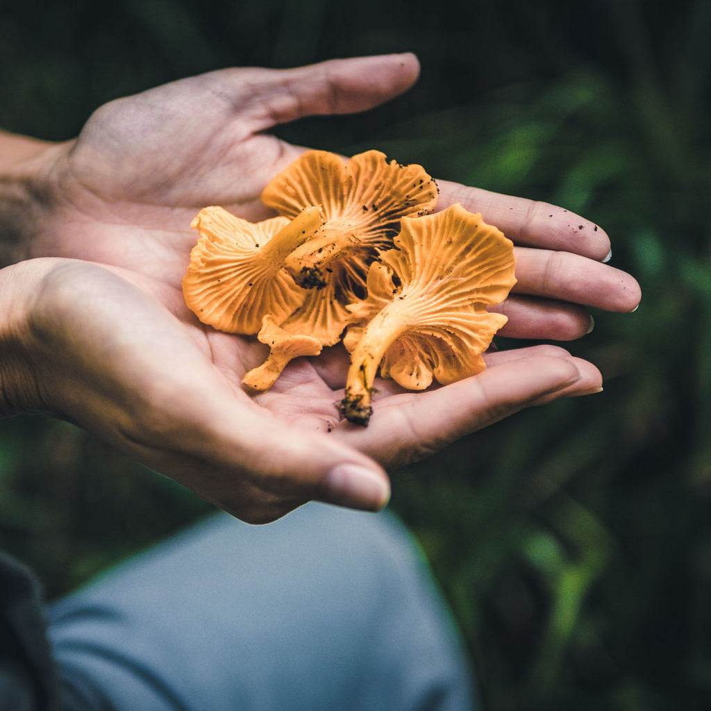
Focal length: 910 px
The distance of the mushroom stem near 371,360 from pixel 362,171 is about 6.8 cm.
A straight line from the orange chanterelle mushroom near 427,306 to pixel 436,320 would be 0.5 cm long.
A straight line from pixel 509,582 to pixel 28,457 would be 21.3 cm long.
